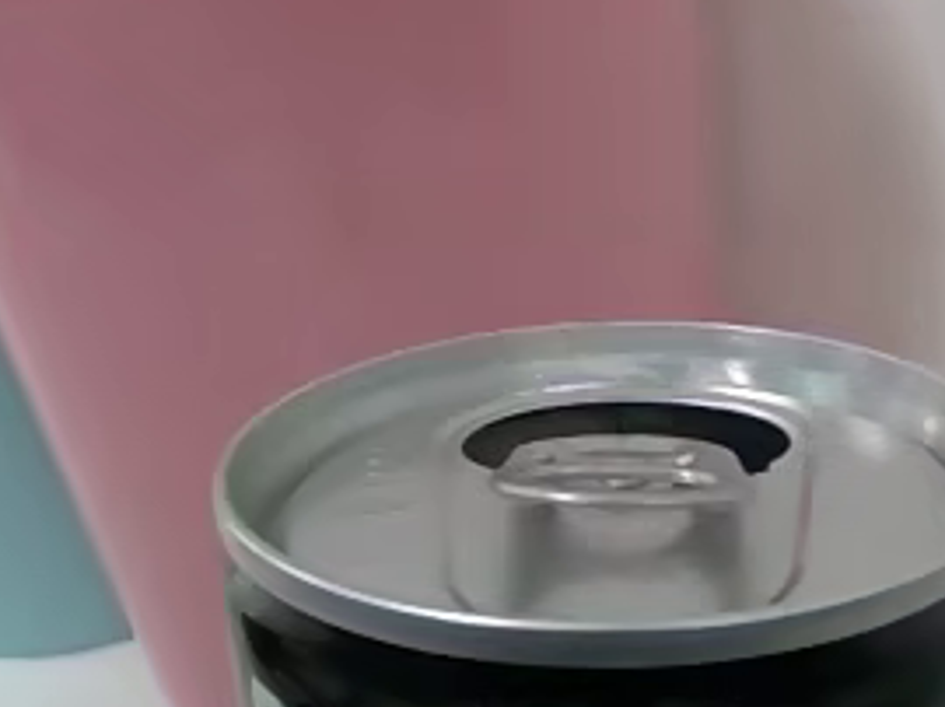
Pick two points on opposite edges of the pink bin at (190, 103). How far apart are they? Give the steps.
True span ≈ 14.0 cm
Edge pixels: (16, 357), (691, 40)
Span in the image = sqrt((691 - 16)^2 + (357 - 40)^2) = 746 px
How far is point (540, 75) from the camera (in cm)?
22.5
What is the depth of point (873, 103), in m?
0.307
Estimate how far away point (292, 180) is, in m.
0.218
